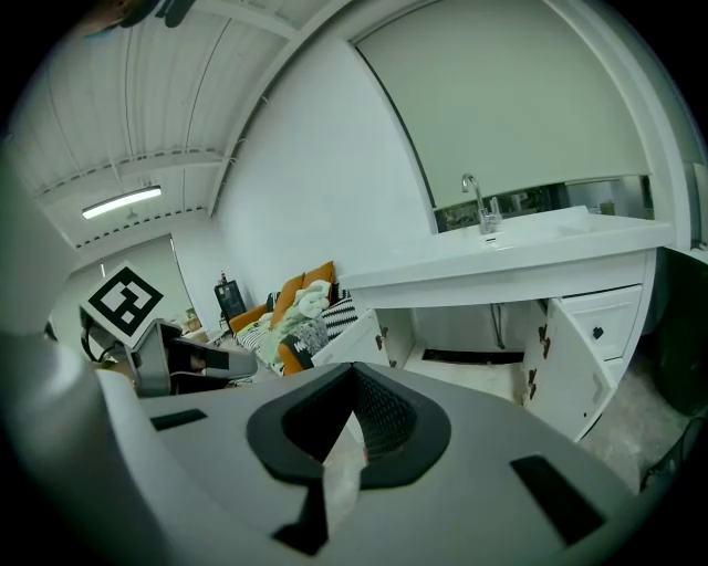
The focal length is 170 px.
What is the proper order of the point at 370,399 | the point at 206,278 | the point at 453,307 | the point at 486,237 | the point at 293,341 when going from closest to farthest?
the point at 370,399 → the point at 486,237 → the point at 293,341 → the point at 453,307 → the point at 206,278

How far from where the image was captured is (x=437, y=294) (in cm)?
43.5

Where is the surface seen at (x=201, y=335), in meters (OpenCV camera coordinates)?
(-1.922, 0.690, 1.630)

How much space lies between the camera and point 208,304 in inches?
116.63

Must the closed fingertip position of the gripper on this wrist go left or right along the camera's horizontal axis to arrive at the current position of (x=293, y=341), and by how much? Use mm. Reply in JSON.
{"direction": "left", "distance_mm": 290}

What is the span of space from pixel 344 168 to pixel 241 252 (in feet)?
8.054

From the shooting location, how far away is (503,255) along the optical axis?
28.0 cm

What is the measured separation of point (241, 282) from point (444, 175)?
3677 millimetres

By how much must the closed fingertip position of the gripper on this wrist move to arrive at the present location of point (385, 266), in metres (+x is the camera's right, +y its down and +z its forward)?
(0.103, -0.096, 0.378)

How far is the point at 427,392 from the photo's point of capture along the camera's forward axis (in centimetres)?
6.6

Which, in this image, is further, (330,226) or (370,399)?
(330,226)

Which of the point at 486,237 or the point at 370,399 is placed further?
the point at 486,237

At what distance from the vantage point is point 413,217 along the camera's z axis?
83.2cm

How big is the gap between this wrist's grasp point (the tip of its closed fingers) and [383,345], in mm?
574

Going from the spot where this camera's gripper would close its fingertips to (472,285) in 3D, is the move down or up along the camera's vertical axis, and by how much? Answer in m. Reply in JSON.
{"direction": "up", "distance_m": 0.042}

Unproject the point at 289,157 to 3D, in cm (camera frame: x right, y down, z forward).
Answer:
(-55.8, -108.6, 120.8)

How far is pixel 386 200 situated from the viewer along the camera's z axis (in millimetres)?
884

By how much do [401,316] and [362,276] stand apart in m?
0.428

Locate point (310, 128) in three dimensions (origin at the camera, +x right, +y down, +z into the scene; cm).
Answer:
(-32.6, -116.5, 98.4)

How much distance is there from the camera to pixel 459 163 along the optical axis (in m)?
0.722

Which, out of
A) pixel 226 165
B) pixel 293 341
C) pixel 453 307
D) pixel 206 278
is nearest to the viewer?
pixel 293 341

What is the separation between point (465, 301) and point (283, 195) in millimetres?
1640

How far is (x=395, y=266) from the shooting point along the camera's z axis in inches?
17.47

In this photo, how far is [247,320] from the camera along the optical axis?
1931mm

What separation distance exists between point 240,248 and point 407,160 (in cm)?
284.2

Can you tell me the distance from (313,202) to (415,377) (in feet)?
4.454

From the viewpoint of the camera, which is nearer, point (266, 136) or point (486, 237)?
point (486, 237)
